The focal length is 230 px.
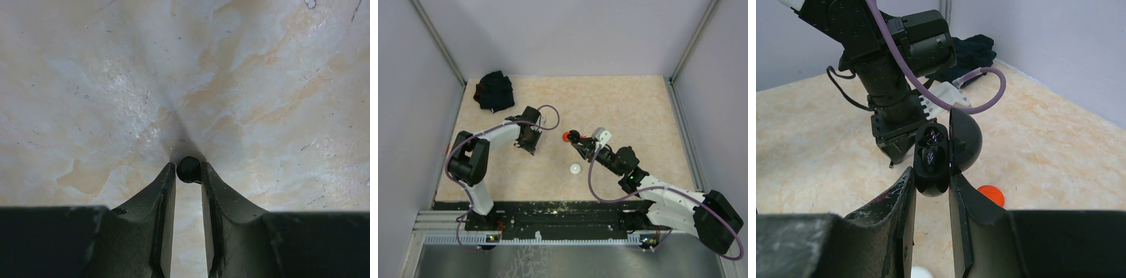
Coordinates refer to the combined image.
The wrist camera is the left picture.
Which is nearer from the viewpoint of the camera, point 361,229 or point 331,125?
point 361,229

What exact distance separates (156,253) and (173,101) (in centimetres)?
8.4

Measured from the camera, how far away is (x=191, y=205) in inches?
6.81

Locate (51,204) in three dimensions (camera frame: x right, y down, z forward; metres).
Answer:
(-0.108, 0.052, 0.177)

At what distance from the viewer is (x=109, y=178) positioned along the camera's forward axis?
15.9 cm

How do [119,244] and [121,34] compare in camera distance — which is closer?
[119,244]

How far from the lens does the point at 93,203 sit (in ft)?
0.572

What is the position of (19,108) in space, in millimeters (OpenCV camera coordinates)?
(-98, -18, 130)

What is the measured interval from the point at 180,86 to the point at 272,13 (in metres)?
0.054

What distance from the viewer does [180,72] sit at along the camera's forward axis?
116 mm

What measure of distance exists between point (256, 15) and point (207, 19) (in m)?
0.022

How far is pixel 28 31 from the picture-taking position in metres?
0.106

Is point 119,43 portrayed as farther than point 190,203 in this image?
No

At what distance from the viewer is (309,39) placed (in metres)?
0.105

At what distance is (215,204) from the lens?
83 mm

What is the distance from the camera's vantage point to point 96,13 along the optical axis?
0.334 feet

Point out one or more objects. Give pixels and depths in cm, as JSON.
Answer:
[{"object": "tiny black earbud", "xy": [188, 168], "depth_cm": 14.3}]
